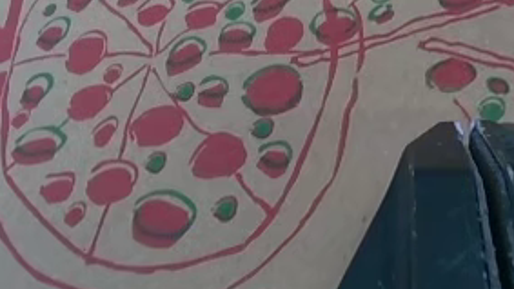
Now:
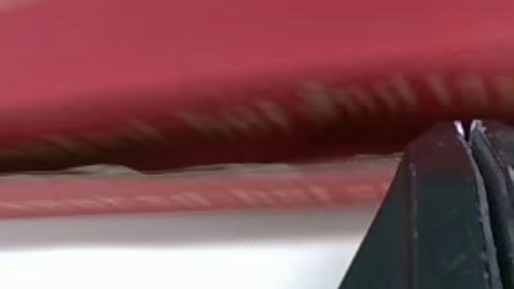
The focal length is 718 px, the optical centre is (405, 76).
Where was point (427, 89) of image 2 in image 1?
out of view
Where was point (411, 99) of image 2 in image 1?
out of view
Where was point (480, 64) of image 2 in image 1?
out of view
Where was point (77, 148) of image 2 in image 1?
out of view
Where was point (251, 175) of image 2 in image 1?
out of view
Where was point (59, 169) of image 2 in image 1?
out of view
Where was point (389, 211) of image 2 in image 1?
on the gripper
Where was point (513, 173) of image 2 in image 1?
on the gripper
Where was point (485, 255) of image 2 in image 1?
on the gripper
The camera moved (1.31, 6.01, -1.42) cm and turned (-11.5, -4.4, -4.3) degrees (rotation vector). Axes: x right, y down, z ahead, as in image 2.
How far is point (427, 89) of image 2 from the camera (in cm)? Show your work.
In image 1: out of view, so can't triangulate
Estimated depth ≈ 11.4 cm
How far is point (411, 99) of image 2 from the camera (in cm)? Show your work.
In image 1: out of view, so can't triangulate
Estimated depth ≈ 11.5 cm
